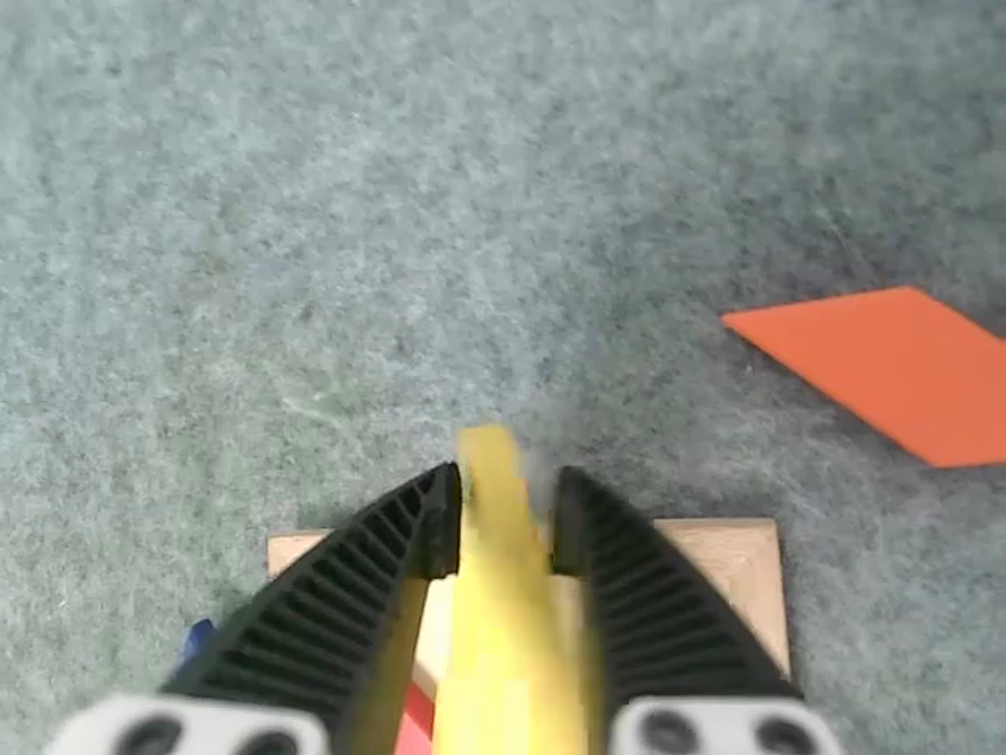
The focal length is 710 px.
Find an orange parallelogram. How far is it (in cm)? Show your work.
Location: (888, 370)
Edges: (851, 411), (919, 289)
Size in pixels = sqrt((919 - 851)^2 + (411 - 289)^2) = 140 px
Actual size: about 2.6 cm
Distance from the camera = focal length * actual size / size in pixels = 710 * 2.6 / 140 = 13.2 cm
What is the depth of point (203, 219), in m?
0.206
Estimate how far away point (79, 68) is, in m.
0.225
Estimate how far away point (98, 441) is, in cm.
22.0
